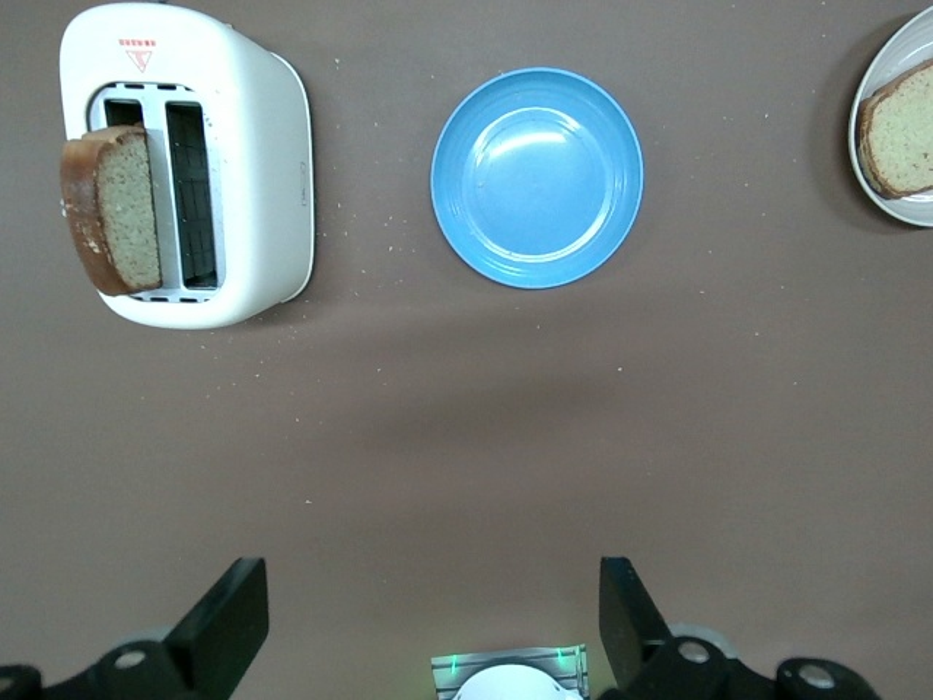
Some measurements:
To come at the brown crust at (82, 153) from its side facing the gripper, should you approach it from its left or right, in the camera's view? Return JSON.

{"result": "right"}

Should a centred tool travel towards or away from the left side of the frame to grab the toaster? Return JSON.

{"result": "towards"}

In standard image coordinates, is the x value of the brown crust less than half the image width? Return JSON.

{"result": "yes"}

